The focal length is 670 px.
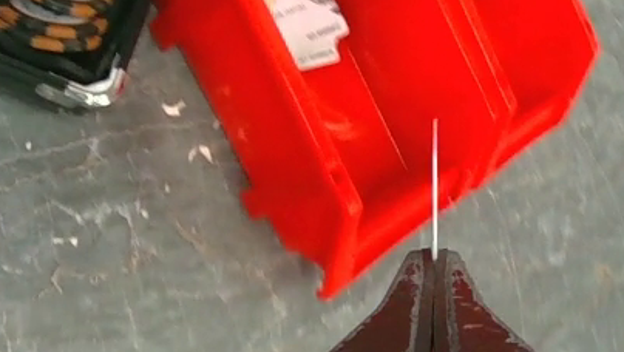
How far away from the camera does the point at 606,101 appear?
548 mm

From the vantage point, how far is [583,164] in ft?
1.67

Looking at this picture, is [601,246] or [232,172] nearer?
[232,172]

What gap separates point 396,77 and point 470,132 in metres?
0.05

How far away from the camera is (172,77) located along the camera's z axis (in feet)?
1.11

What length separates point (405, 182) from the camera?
0.38m

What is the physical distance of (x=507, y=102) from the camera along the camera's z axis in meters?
0.34

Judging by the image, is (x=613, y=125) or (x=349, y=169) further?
(x=613, y=125)

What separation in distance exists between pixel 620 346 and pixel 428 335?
471mm

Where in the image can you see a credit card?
(434,184)

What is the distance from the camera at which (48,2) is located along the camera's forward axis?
0.917 ft

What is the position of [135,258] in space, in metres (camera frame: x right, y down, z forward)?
(-0.075, 0.036, 0.313)

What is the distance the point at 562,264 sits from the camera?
0.47m

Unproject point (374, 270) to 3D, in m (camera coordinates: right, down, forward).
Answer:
(0.036, 0.054, 0.379)

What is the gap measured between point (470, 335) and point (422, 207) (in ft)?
0.85

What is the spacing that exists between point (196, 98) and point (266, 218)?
0.222 feet

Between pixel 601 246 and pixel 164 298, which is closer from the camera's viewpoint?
pixel 164 298

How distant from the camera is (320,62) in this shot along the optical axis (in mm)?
382
